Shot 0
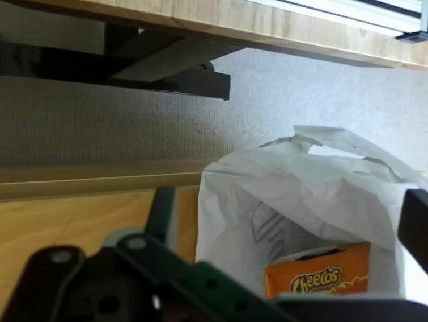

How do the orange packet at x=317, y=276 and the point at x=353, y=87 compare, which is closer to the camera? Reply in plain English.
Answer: It's the orange packet at x=317, y=276.
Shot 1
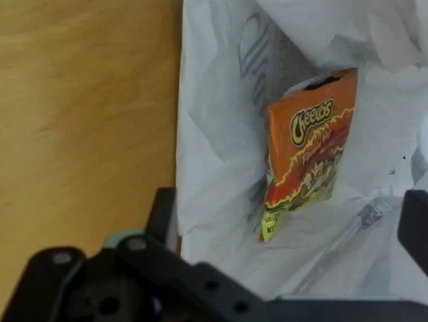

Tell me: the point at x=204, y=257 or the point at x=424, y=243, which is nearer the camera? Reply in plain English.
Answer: It looks like the point at x=424, y=243 is nearer.
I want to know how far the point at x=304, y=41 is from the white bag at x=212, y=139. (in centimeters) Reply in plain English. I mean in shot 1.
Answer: Looks like 10 centimetres.
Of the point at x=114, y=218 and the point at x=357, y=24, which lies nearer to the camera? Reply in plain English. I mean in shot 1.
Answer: The point at x=114, y=218, I think.
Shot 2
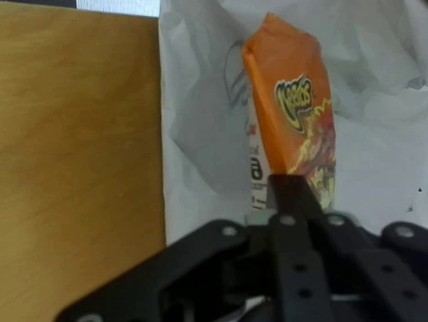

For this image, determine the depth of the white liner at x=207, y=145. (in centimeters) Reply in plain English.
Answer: Estimated at 27 centimetres.
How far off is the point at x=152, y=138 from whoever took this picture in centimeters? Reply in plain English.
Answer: The depth is 25 centimetres.
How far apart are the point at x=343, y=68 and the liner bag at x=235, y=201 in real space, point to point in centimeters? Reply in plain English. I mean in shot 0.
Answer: About 119 centimetres apart.
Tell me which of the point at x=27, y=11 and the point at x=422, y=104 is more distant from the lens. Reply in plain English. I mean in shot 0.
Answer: That's the point at x=422, y=104.
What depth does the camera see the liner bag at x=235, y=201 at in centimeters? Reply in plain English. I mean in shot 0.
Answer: Looks like 40 centimetres.
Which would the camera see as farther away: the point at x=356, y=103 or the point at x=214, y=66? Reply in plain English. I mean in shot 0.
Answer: The point at x=356, y=103, it's more distant.
